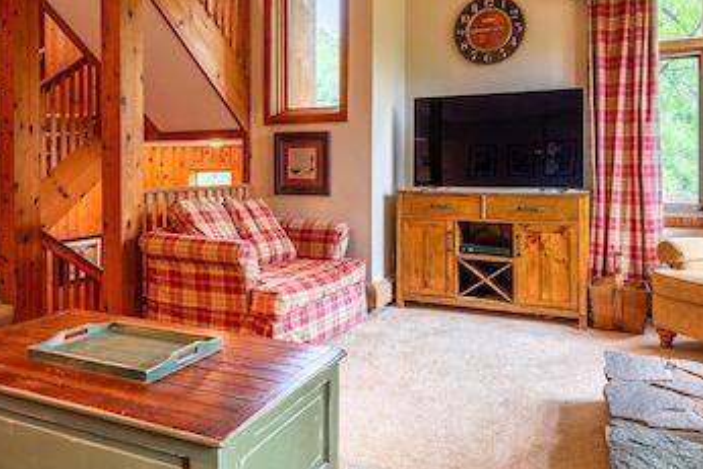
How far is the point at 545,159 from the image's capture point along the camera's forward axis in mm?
4231

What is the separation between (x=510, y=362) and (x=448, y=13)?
273cm

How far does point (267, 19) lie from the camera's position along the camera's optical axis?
442cm

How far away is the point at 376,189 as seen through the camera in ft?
14.4

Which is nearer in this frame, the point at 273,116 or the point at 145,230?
the point at 145,230

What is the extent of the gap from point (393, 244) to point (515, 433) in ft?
7.42

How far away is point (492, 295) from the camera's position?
4.43 meters

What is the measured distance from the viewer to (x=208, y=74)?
4.11 meters

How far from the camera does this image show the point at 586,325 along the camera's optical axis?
4.15 metres

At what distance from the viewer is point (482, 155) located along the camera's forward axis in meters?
4.36

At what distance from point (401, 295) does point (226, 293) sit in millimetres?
1580

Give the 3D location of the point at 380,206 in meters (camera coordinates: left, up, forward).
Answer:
(-0.20, 0.23, 4.47)

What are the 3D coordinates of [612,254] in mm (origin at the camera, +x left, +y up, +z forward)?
(-1744, -114, 4264)

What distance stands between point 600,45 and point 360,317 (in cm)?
247

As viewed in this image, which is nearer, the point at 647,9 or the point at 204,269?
the point at 204,269

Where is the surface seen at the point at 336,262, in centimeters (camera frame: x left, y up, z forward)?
(11, -17, 401)

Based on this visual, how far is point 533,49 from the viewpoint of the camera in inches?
175

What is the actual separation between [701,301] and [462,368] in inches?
54.0

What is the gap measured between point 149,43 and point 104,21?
2.52 feet

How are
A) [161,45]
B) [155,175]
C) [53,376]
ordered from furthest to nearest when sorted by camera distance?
1. [155,175]
2. [161,45]
3. [53,376]

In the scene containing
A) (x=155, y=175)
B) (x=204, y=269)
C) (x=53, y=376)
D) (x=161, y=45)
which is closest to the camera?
(x=53, y=376)

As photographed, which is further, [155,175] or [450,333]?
[155,175]

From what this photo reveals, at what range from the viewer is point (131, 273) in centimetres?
350
